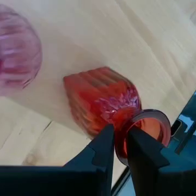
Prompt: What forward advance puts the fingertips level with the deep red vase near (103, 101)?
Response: Roughly 18 millimeters.

